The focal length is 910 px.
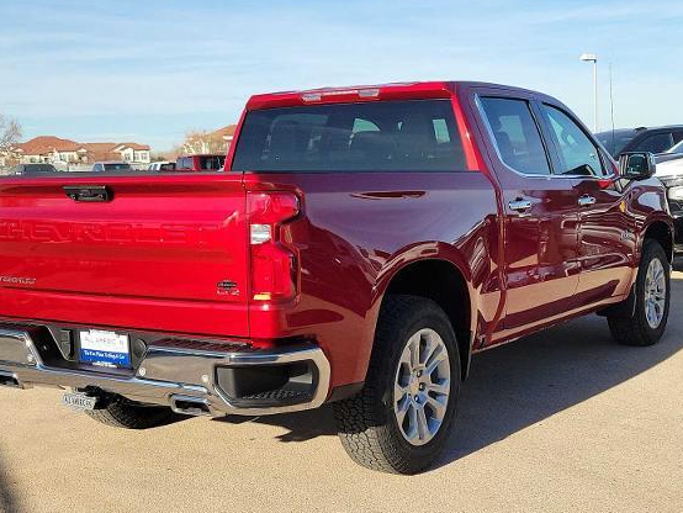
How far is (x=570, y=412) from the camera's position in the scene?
5.26 meters

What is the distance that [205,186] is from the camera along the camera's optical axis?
354cm

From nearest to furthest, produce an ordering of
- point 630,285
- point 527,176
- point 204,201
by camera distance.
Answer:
point 204,201 → point 527,176 → point 630,285

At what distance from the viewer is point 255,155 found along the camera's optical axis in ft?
18.4

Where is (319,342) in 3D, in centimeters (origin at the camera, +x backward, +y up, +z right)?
(-365, -35, -9)

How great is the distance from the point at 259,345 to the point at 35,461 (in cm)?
169

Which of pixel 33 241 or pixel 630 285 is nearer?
pixel 33 241

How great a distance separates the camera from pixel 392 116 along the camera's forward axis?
516 centimetres

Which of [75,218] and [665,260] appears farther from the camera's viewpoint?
[665,260]

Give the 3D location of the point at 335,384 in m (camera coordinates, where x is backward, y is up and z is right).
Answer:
(-3.72, -0.52, -0.02)

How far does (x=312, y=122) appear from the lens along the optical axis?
17.8 ft

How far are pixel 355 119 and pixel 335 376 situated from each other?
6.67 feet

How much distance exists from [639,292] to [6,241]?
4.60 metres

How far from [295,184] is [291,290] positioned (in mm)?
412

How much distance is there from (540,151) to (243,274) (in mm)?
2757

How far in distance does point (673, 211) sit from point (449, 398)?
691 centimetres

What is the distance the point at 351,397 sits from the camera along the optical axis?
157 inches

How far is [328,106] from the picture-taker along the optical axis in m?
5.40

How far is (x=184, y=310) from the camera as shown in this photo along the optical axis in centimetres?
364

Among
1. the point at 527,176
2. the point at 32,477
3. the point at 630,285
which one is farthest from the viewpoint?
the point at 630,285

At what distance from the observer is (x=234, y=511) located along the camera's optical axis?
3837mm

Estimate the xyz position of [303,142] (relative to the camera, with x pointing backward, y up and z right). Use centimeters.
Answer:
(-542, 68, -23)

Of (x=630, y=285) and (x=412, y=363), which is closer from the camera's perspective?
(x=412, y=363)
